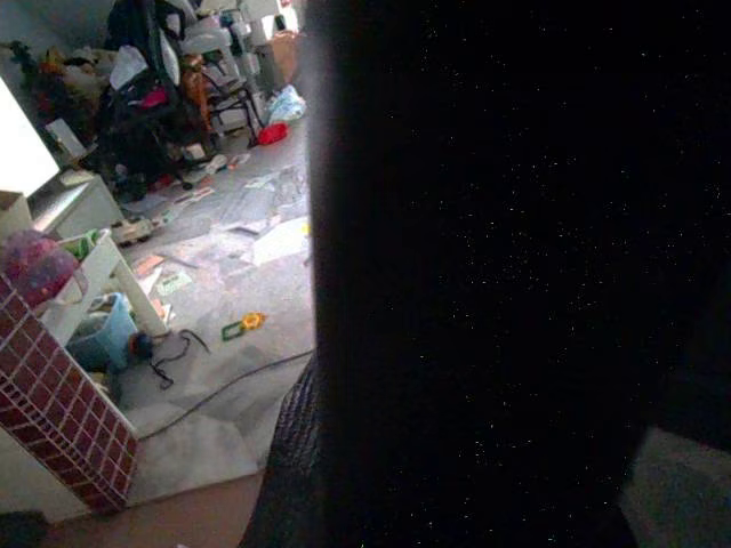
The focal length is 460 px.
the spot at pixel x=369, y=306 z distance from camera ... 6.7 cm
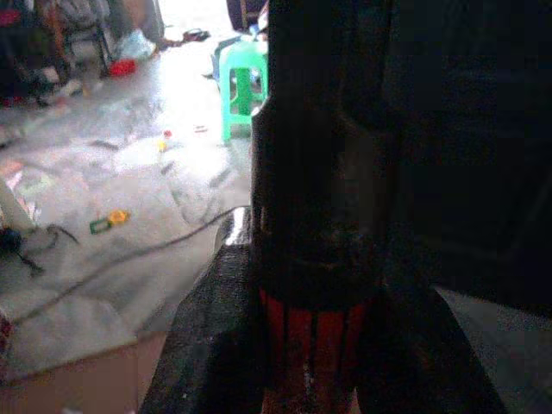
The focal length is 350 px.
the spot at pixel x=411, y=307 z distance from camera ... 6.2 cm
